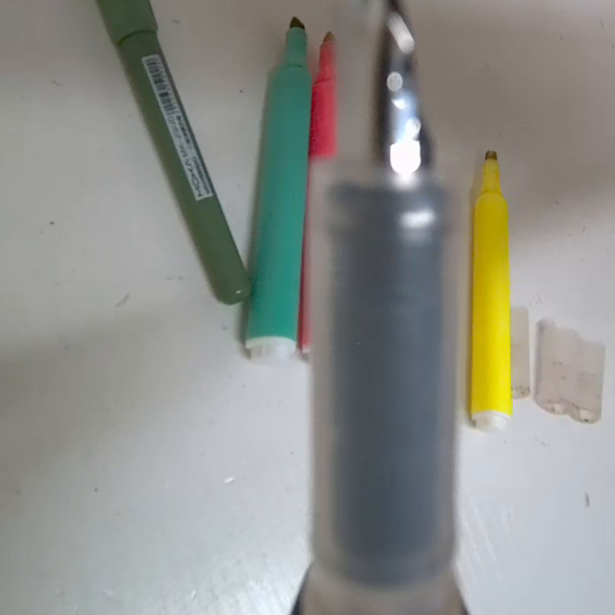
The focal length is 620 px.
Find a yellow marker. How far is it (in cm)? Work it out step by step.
Position in the image: (489, 342)
Edges: (490, 151), (490, 428)
Size in pixels = 428 − 151 = 277 px
Actual size ≈ 11.8 cm
Distance from the camera = focal length × actual size ÷ size in pixels = 620 × 11.8 ÷ 277 = 26.4 cm
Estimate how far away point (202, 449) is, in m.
0.170
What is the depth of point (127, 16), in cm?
18.3
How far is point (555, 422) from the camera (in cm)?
28.2
